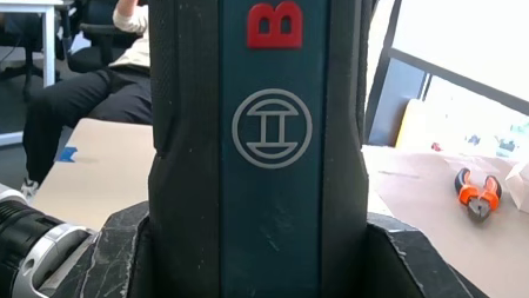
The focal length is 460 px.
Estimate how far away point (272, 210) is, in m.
0.070
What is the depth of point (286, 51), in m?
0.065
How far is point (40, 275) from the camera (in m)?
0.229
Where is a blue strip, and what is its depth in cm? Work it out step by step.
Location: (269, 87)
Edges: (222, 102), (323, 103)
Span in the image = √((323 - 222)² + (103 - 102)²) = 101 px
True span ≈ 1.5 cm
Distance = focal length · true span / span in the image = 460 · 1.5 / 101 = 6.8 cm
